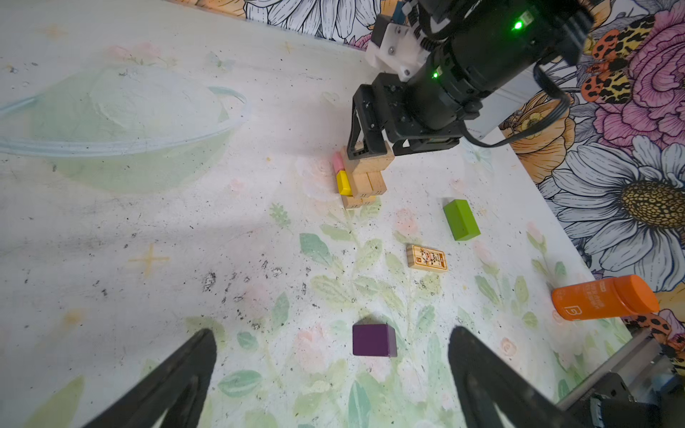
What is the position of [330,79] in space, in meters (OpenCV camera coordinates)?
(-0.007, -0.238, 0.486)

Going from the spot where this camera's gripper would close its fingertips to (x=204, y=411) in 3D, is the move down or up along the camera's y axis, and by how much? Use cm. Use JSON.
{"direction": "down", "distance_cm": 11.4}

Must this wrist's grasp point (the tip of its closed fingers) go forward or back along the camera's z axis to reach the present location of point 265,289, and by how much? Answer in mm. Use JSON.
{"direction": "forward", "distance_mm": 174}

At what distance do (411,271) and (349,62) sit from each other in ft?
1.437

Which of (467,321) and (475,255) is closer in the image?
(467,321)

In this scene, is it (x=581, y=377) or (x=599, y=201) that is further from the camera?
(x=599, y=201)

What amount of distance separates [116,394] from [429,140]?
0.345m

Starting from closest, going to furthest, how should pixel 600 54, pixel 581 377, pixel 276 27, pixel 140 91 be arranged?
pixel 140 91
pixel 581 377
pixel 276 27
pixel 600 54

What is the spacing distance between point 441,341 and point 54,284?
16.22 inches

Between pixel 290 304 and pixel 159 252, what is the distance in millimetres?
143

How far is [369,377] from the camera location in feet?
0.877

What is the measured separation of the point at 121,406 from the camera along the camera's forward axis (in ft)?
0.199

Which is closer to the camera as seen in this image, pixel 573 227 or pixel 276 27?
pixel 276 27

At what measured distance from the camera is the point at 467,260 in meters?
0.403

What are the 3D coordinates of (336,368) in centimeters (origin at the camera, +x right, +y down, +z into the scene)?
(0.3, 16.4, 25.9)

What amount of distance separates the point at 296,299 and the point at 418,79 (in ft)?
0.808

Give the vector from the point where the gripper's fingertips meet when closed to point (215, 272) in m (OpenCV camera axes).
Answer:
(-0.125, 0.016, 0.163)

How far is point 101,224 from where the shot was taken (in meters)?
0.239

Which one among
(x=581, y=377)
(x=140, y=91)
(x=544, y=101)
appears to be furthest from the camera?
(x=544, y=101)

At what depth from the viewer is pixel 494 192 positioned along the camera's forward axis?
522 millimetres

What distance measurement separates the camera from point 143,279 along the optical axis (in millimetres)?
232

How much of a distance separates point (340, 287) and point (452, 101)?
0.222 meters

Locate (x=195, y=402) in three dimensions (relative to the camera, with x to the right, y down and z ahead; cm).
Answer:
(-4.7, 6.3, 8.2)

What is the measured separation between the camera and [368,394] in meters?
0.259

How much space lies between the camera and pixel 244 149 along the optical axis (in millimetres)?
337

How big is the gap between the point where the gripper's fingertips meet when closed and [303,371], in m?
0.189

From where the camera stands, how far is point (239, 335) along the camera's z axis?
240mm
